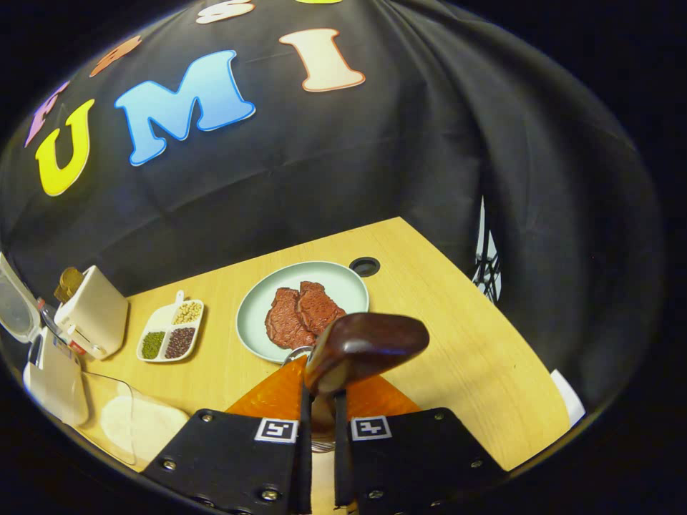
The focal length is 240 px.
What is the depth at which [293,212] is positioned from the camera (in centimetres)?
54.2

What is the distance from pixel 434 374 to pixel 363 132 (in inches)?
21.58

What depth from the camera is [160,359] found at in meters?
0.246

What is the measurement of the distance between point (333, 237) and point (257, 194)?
0.214m

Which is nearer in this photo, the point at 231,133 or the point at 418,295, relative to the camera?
the point at 418,295

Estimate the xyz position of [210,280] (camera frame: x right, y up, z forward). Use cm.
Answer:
(-28.0, -5.5, 42.9)

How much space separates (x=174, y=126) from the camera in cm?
33.1

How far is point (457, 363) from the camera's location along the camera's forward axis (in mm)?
212

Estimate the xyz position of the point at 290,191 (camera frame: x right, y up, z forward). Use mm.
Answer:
(-122, 177, 511)

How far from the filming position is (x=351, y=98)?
41.7cm

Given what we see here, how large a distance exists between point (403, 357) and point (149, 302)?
58.6 centimetres

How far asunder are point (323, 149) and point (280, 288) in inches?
14.41

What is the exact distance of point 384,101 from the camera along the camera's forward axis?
0.432 metres

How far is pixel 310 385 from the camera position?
0.088 m

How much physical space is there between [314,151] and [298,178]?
81mm

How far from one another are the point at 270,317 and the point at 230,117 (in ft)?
1.575

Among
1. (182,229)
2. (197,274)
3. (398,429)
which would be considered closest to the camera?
(398,429)

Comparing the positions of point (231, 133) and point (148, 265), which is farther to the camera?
point (148, 265)

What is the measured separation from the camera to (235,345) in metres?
0.283

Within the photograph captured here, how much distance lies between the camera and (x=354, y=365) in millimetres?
60

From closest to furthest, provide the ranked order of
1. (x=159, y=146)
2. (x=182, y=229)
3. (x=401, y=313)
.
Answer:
(x=401, y=313) → (x=159, y=146) → (x=182, y=229)

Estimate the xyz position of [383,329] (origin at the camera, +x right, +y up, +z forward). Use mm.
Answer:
(12, -23, 62)
